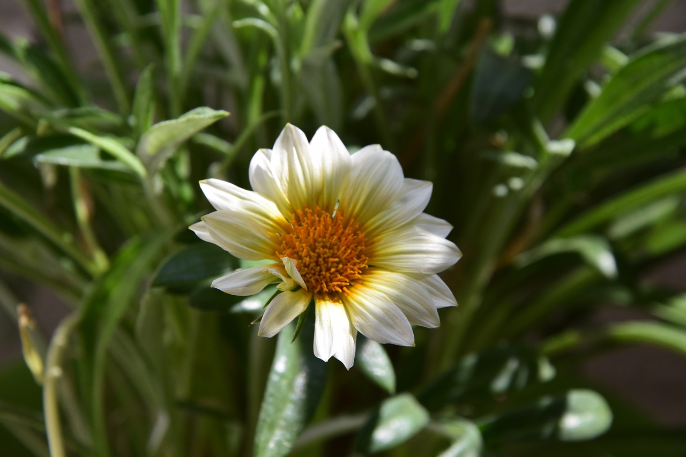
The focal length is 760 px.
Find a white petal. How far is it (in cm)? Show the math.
Location: (414, 252)
Edges: (373, 251), (461, 253)
Size in the image = √((461 - 373)² + (253 - 251)²) = 88 px
True size ≈ 2.3 cm
Distance from the camera = focal length × true size / size in the image = 760 × 2.3 / 88 = 19.9 cm
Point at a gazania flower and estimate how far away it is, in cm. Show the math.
Location: (334, 241)
Edges: (206, 180), (451, 305)
Size in the image = √((451 - 206)² + (305 - 180)²) = 275 px
True size ≈ 7.0 cm
Distance from the camera = focal length × true size / size in the image = 760 × 7.0 / 275 = 19.3 cm
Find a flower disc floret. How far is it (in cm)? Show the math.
Location: (325, 249)
Edges: (291, 215), (355, 281)
Size in the image = √((355 - 291)² + (281 - 215)²) = 92 px
True size ≈ 2.4 cm
Distance from the camera = focal length × true size / size in the image = 760 × 2.4 / 92 = 19.8 cm
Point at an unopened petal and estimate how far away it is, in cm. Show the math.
Location: (245, 281)
Edges: (212, 286), (274, 275)
Size in the image = √((274 - 212)² + (286 - 275)²) = 63 px
True size ≈ 1.5 cm
Distance from the camera = focal length × true size / size in the image = 760 × 1.5 / 63 = 18.1 cm
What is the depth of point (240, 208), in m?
0.188
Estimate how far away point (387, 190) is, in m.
0.198
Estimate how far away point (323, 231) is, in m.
0.202
